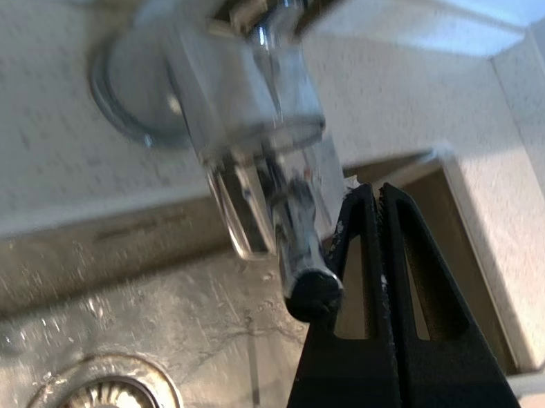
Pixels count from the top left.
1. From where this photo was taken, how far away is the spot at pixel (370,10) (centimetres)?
37.4 centimetres
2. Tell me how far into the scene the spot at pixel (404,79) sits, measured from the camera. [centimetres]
43.0 centimetres
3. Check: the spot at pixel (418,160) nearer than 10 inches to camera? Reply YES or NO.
NO
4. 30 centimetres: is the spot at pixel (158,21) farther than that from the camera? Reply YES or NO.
NO
